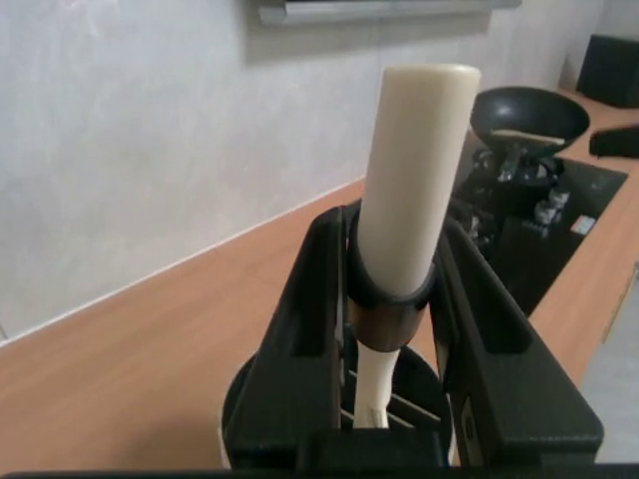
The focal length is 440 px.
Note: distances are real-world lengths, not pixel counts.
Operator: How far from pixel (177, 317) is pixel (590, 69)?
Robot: About 1.816m, straight-line.
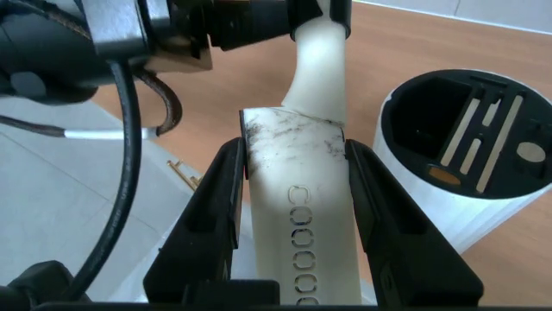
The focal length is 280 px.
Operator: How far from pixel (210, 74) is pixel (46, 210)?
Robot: About 0.666m, straight-line.
